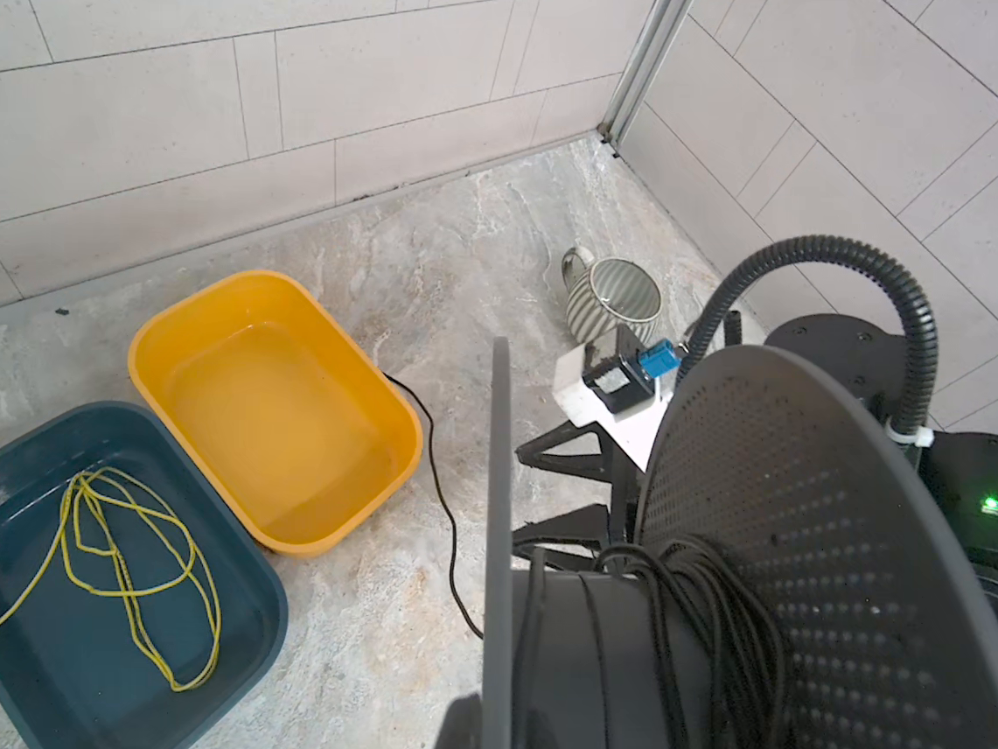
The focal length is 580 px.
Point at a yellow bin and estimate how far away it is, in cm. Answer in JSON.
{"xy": [258, 381], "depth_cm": 56.6}
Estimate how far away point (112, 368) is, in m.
0.543
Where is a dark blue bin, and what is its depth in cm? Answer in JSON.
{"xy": [88, 701], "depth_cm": 42.1}
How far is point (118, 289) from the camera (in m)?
0.582
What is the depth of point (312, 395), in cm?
57.1
